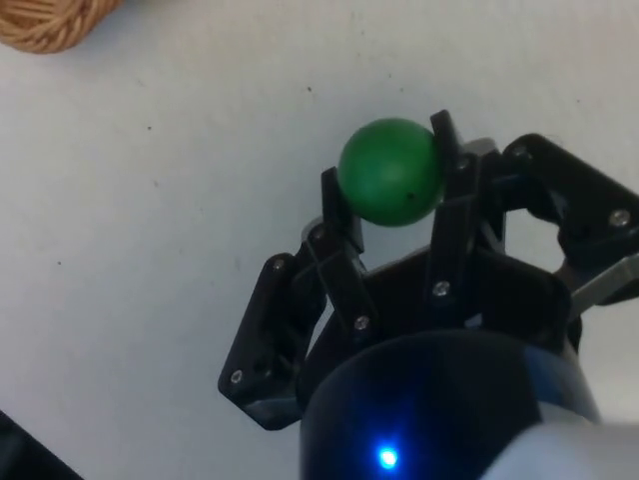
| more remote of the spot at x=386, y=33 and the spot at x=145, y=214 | The spot at x=145, y=214. |
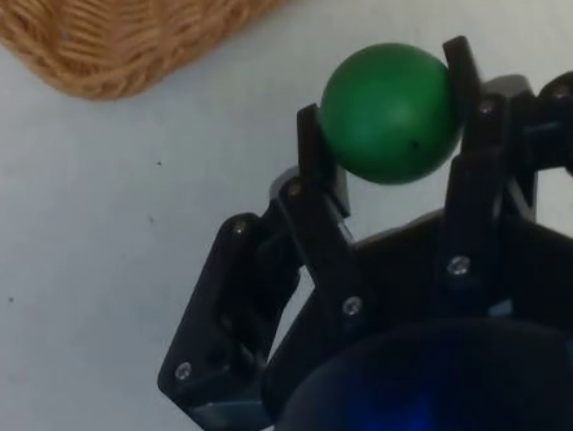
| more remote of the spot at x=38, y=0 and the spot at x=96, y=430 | The spot at x=96, y=430. |
